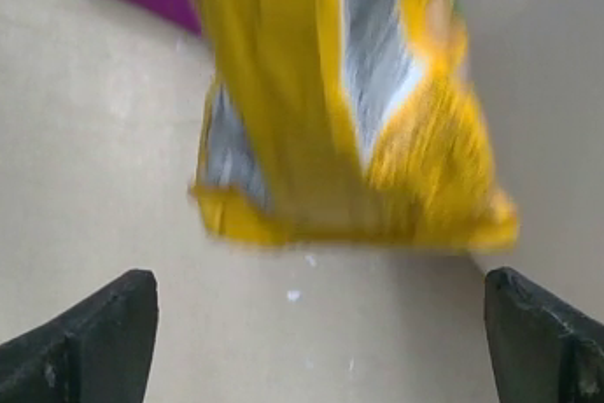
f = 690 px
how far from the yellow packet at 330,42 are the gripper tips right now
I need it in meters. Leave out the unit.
0.074

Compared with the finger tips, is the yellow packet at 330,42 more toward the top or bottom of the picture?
top

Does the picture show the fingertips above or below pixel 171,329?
above

